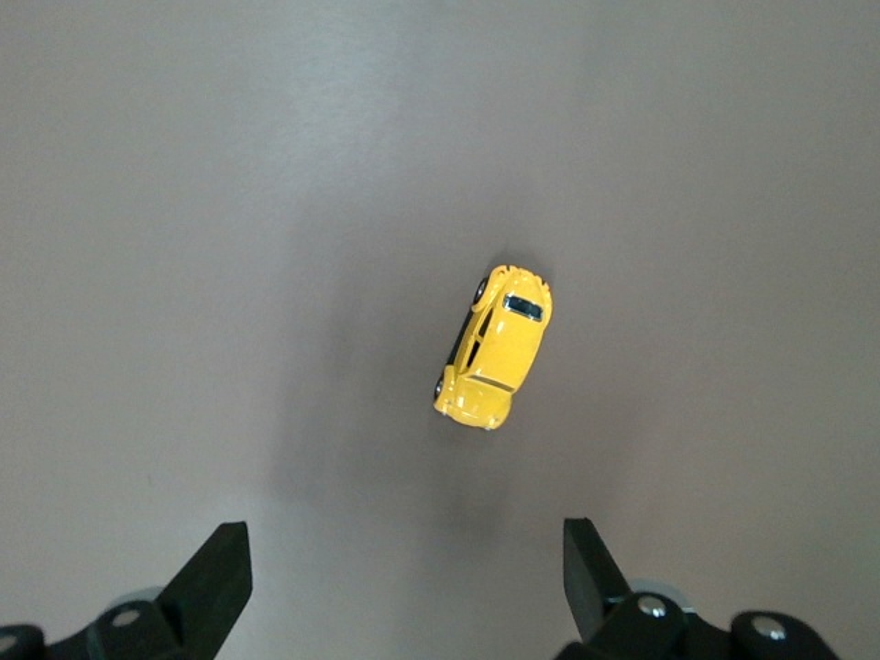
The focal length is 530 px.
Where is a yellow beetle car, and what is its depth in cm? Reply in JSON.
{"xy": [492, 354], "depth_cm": 32.7}
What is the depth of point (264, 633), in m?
0.39
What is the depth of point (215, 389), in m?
0.34
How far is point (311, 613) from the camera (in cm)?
38.9
